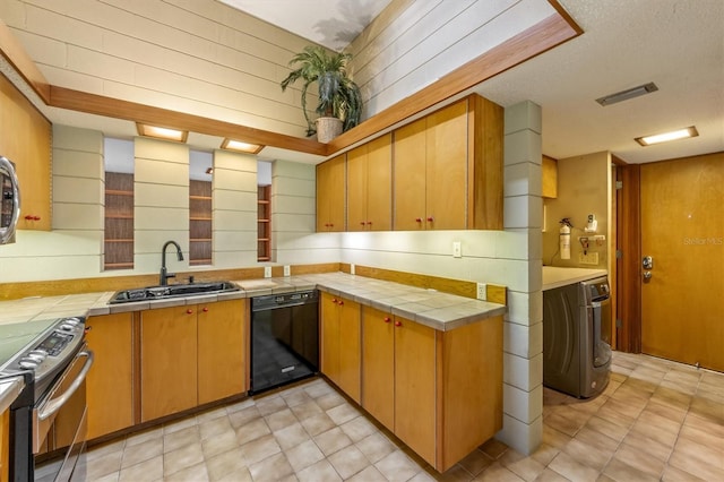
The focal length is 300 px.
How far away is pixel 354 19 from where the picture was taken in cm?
296

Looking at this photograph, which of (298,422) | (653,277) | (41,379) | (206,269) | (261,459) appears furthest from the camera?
(653,277)

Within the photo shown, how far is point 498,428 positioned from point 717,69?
229 cm

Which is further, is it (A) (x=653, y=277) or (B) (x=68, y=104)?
(A) (x=653, y=277)

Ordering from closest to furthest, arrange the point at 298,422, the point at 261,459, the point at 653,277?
the point at 261,459, the point at 298,422, the point at 653,277

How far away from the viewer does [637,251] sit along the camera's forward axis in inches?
132

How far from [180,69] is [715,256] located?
5275mm

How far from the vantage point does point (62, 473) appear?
1239 millimetres

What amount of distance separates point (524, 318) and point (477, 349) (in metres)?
0.36

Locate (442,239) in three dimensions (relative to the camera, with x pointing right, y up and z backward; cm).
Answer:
(64, 1, -238)

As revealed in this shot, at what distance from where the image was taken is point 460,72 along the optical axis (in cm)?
171

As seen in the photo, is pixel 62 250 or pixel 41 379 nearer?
pixel 41 379

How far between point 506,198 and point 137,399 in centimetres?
277

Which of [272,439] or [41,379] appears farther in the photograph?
[272,439]

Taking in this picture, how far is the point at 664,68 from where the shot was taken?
4.94 feet

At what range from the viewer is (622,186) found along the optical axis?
341 cm

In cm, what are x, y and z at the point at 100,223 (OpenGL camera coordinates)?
(-204, 14, -233)

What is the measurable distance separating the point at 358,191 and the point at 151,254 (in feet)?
6.04

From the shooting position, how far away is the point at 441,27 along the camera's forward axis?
7.09 ft

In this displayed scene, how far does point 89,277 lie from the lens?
228 cm

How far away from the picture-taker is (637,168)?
3363 mm

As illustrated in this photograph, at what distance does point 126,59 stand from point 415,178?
8.23 ft

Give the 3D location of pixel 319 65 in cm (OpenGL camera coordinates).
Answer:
(-39, 162, -277)
